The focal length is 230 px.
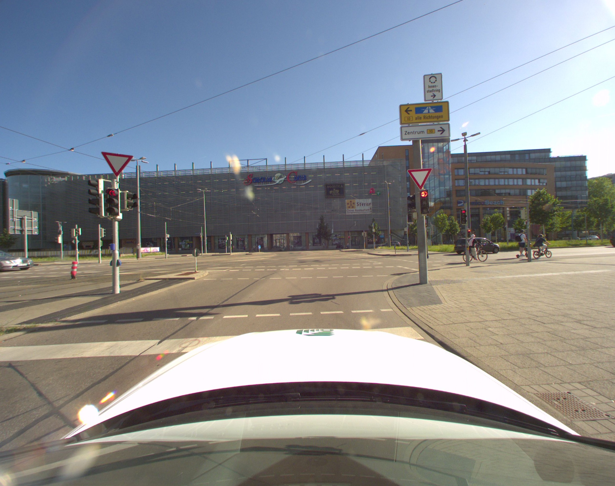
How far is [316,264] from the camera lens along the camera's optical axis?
15.6 metres

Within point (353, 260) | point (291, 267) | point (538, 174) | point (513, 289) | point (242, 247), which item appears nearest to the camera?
point (513, 289)

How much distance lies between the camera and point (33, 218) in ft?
73.7

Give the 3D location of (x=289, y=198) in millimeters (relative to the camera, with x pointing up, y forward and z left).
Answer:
(11658, 63136, 6221)

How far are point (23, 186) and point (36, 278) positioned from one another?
294ft

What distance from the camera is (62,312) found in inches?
205

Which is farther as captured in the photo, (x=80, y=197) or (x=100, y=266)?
(x=80, y=197)

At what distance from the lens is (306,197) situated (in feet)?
206

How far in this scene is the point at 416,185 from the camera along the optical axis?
8.03 metres

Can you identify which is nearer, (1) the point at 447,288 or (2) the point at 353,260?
(1) the point at 447,288

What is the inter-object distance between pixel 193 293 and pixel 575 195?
110 m

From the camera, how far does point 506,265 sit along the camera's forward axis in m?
11.8

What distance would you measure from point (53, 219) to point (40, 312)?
304 feet

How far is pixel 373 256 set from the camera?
21814 millimetres

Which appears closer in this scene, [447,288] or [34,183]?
[447,288]

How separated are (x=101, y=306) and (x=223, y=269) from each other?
782 centimetres

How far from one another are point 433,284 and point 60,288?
13160 mm

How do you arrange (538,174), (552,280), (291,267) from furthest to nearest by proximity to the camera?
(538,174)
(291,267)
(552,280)

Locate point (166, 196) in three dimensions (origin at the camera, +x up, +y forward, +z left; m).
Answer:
(14.87, 76.35, 48.06)

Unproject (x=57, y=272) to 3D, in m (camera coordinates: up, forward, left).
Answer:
(-1.91, 14.67, 16.21)

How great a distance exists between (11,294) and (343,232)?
58685 millimetres

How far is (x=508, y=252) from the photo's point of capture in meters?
20.6

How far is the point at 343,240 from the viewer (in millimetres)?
62952
